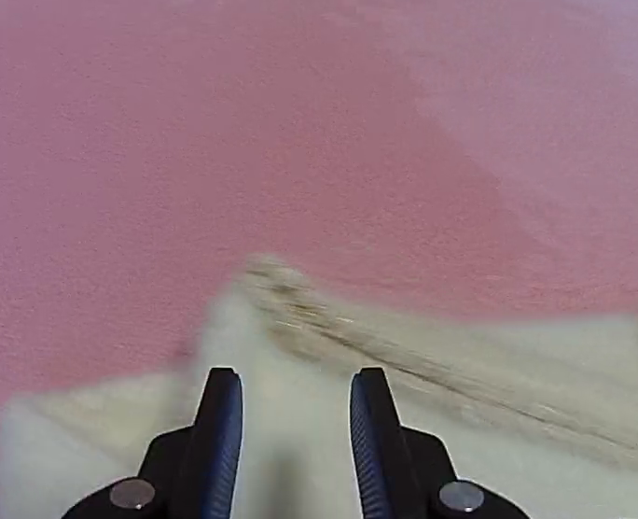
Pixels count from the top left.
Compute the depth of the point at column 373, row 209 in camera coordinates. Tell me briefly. Maybe 213 millimeters.
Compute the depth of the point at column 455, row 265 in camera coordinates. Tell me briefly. Maybe 203 millimeters.
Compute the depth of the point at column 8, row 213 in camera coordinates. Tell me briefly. Maybe 180 millimeters.
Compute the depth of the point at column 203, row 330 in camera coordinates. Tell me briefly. Maybe 168 millimeters.
